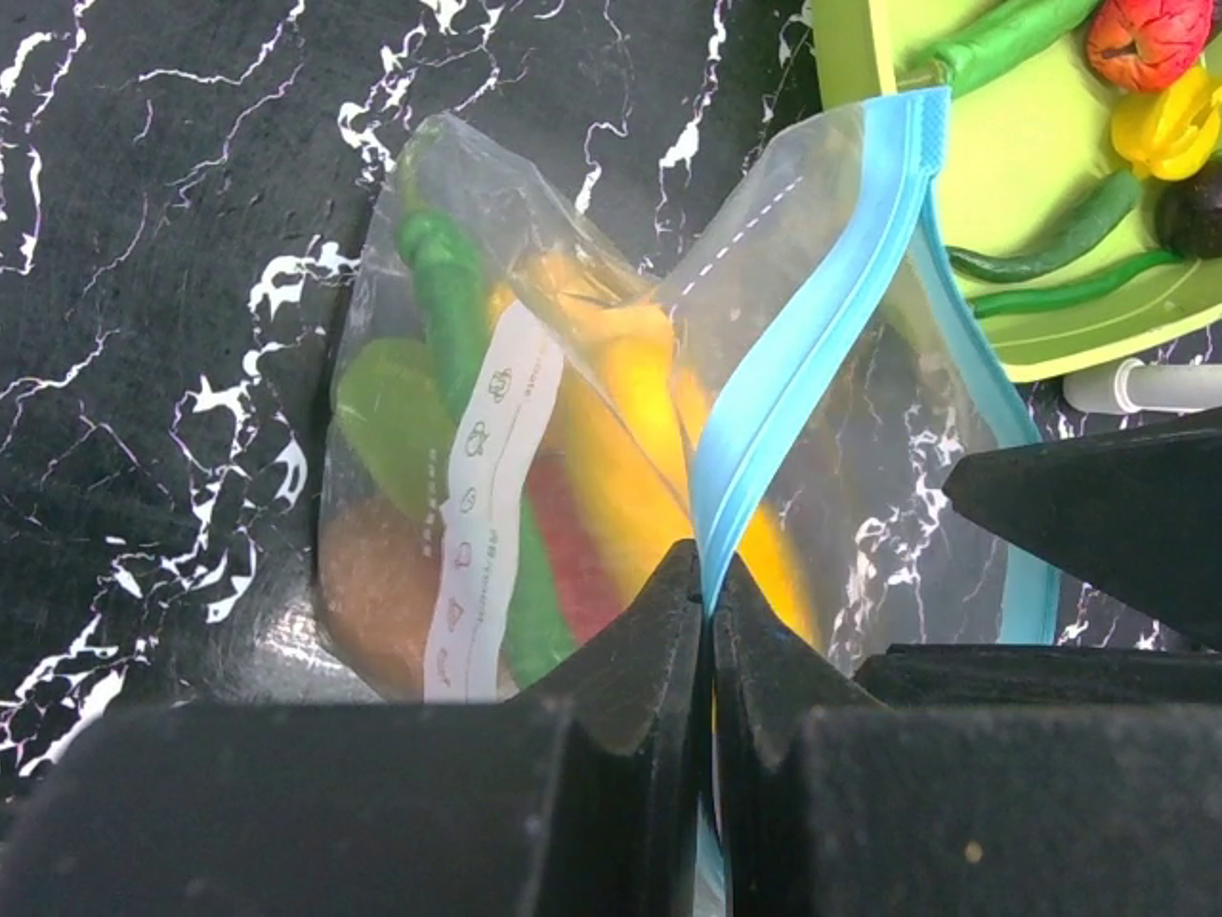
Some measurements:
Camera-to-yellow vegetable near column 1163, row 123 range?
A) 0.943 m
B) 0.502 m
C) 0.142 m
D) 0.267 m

B

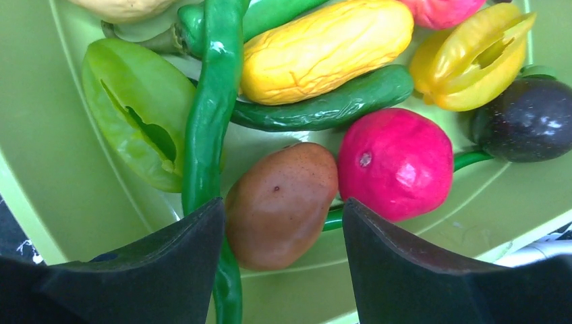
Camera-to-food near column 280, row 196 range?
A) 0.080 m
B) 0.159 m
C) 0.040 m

B

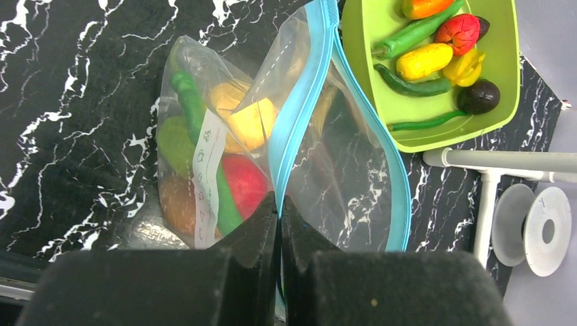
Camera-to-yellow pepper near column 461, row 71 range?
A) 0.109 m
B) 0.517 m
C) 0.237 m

B

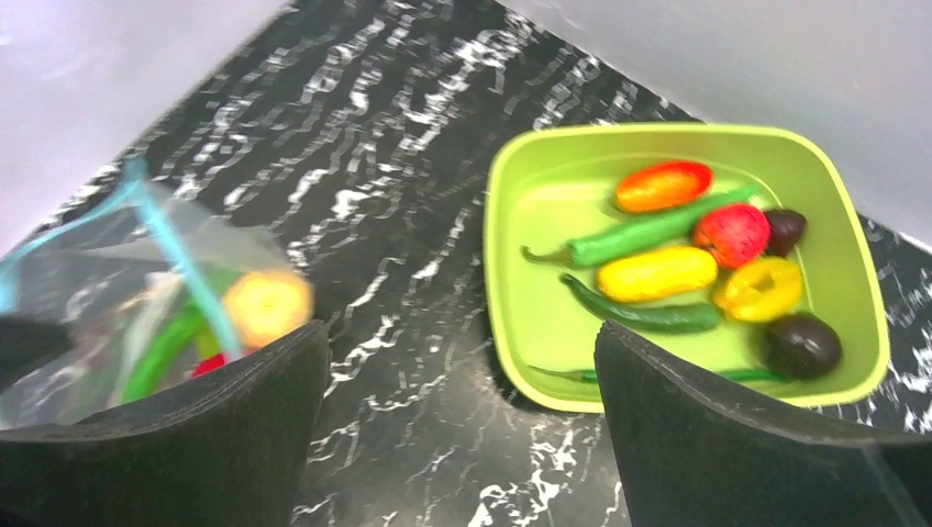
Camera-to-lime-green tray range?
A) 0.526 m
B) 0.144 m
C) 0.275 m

A

